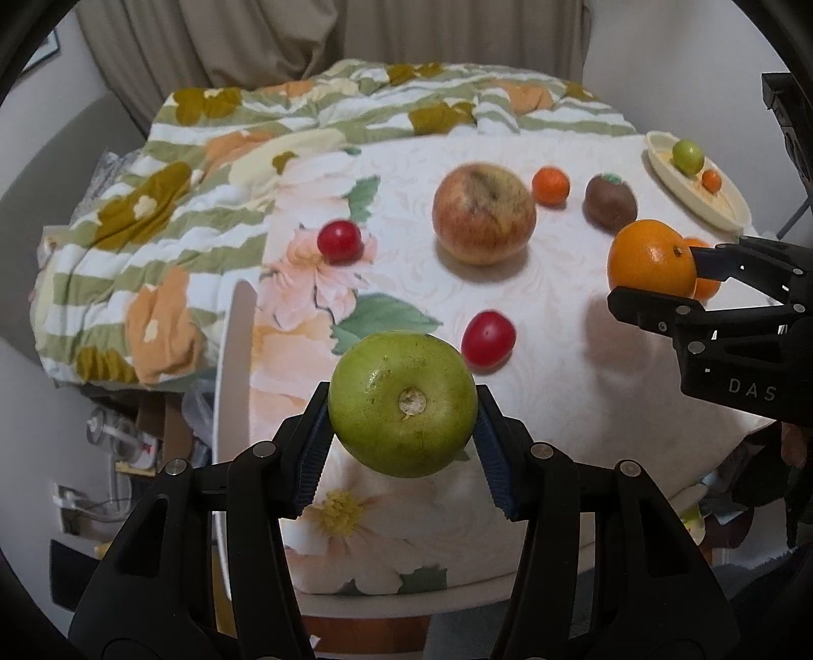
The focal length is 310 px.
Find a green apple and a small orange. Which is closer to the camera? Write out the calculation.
Green apple: at (402, 397), depth ≈ 8.8 cm
Small orange: at (552, 184), depth ≈ 23.4 cm
Depths: 8.8 < 23.4
Answer: green apple
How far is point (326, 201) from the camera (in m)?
0.270
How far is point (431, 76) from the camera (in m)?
0.893
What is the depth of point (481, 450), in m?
0.092
